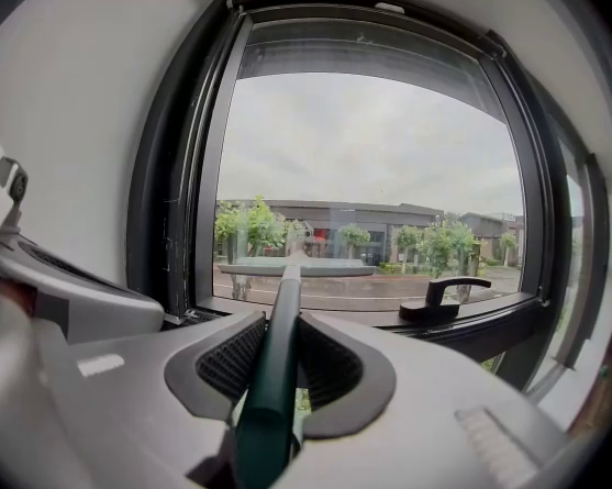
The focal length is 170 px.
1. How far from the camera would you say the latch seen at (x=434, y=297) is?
around 23.2 cm
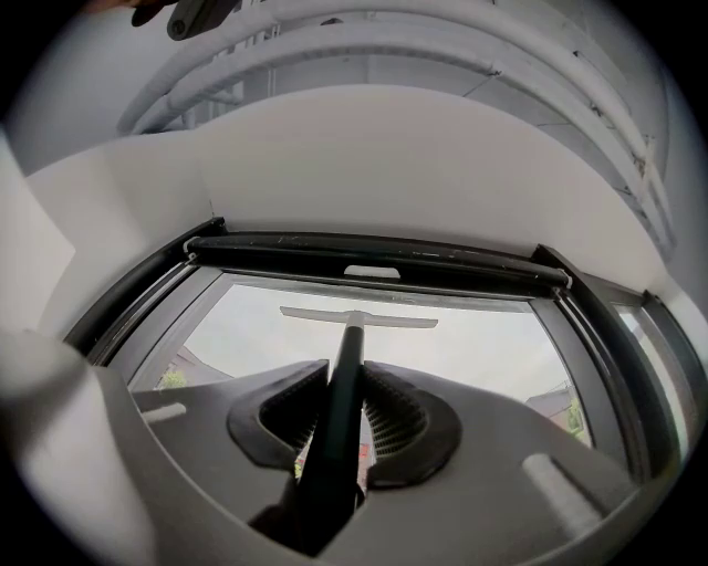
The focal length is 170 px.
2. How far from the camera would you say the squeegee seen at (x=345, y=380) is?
around 9.6 cm
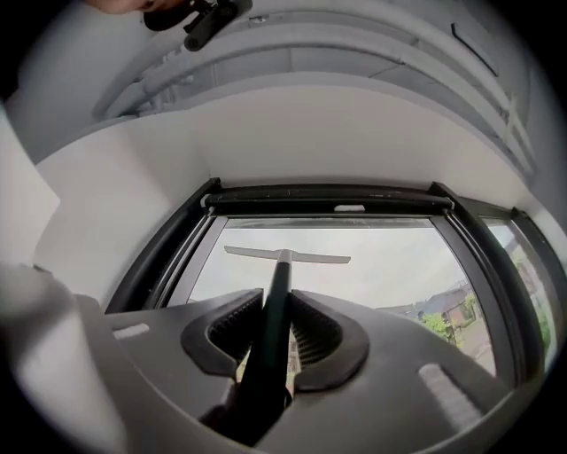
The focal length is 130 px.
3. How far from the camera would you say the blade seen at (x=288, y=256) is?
around 15.9 cm
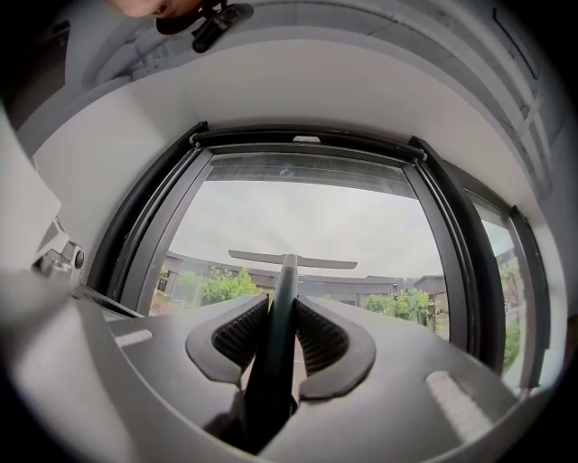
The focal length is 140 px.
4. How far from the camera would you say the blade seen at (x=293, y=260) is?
around 15.9 cm
